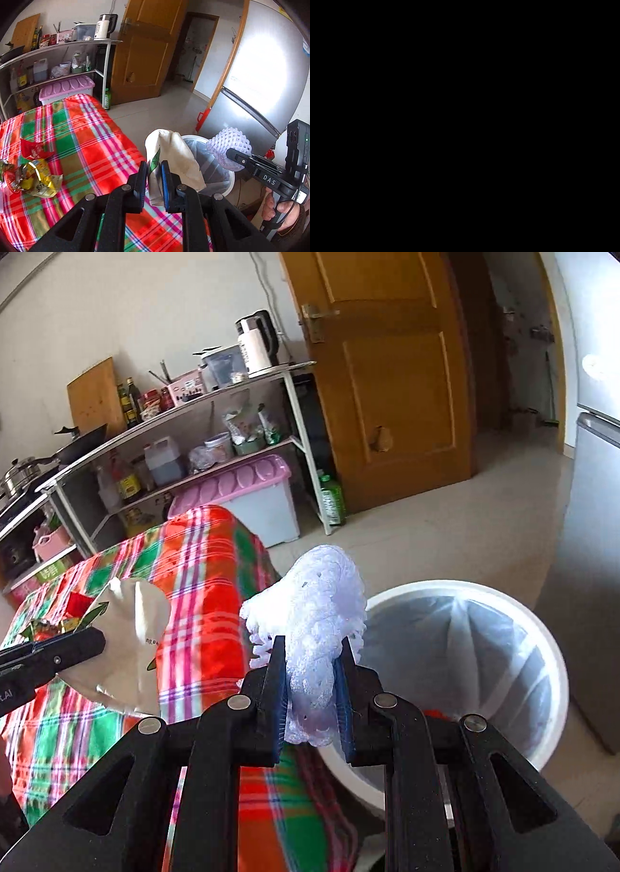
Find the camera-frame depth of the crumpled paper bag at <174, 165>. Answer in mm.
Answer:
130 mm
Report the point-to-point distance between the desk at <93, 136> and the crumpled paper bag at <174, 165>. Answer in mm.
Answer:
196 mm
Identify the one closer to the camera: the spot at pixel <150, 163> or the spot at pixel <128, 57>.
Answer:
The spot at pixel <150, 163>
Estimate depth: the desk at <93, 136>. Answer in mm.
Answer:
242 mm
